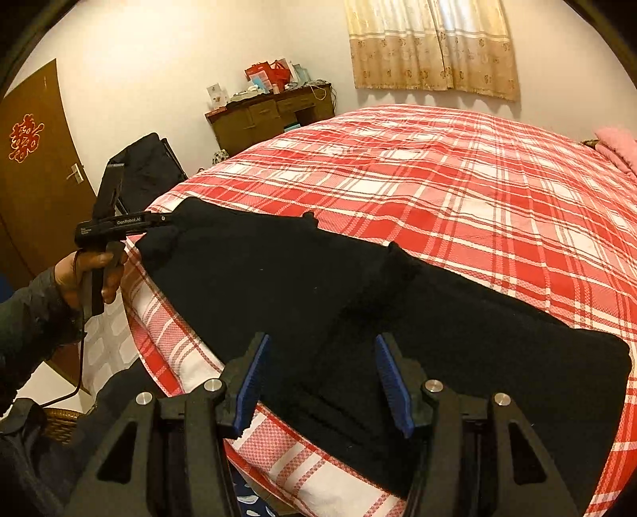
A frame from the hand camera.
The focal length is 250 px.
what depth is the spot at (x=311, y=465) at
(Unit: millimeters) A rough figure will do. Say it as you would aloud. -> One hundred eighteen millimetres
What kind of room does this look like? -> A bedroom
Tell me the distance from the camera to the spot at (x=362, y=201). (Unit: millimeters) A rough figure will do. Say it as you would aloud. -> Three hundred three millimetres
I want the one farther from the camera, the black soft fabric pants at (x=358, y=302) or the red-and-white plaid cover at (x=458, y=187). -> The red-and-white plaid cover
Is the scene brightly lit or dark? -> Brightly lit
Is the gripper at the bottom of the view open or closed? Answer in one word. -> Open
